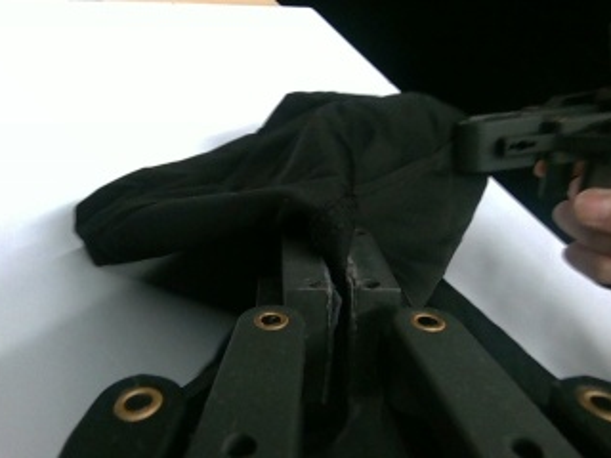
Query: i need the depth for the surface at x=363, y=353
(Unit: centimeters) Return JSON.
Result: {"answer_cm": 8}
Query: What depth does the camera see the surface at x=478, y=275 at? (Unit: centimeters) Return JSON.
Result: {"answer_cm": 30}
Query: dist the surface at x=600, y=151 to the surface at x=210, y=102? (Unit: centimeters) Return JSON.
Result: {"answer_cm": 22}
